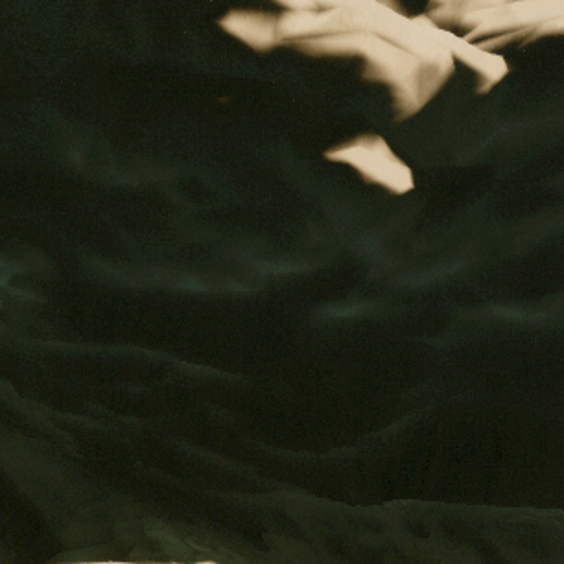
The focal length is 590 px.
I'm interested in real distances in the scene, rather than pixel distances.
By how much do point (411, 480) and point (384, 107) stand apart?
852 cm

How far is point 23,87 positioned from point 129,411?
6.49 metres

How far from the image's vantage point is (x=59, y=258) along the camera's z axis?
27.2 feet

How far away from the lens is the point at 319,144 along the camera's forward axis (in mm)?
6478

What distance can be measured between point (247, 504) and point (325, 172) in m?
9.68

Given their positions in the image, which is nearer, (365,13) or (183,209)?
(365,13)

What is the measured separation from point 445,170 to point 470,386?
5.45 meters

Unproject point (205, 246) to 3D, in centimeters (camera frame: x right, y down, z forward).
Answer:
(-109, -52, 807)

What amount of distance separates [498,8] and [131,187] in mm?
5405

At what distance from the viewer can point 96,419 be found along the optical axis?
12.1 meters

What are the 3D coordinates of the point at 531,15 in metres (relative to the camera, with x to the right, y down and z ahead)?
(2.95, -3.21, 7.15)

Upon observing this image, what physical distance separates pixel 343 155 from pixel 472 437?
8013 mm

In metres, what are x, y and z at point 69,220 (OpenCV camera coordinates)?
(-2.94, -0.86, 7.77)

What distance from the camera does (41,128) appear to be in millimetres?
6784

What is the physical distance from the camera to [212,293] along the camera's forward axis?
9.58 m

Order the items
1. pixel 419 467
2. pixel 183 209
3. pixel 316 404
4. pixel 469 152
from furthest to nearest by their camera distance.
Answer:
pixel 419 467
pixel 316 404
pixel 469 152
pixel 183 209

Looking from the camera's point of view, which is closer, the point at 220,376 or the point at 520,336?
the point at 220,376

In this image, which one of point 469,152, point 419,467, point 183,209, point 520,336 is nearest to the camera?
point 183,209

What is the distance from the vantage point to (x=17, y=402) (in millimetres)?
14436

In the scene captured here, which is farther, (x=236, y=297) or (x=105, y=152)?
(x=236, y=297)

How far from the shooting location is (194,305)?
9364 millimetres

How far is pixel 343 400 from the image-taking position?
1029 cm

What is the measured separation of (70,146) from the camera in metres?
7.07
